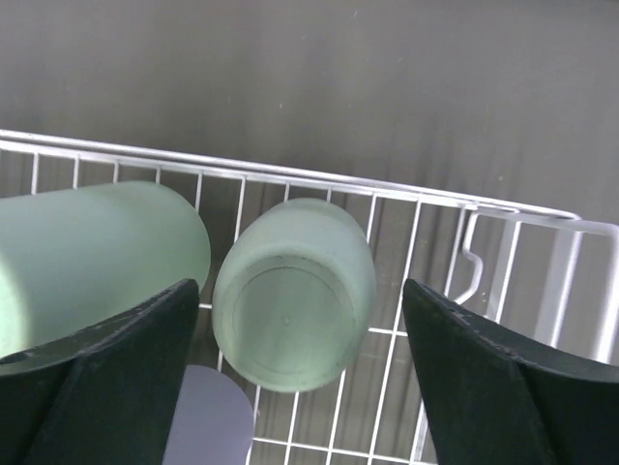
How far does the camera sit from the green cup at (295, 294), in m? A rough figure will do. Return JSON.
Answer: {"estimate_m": 0.13}
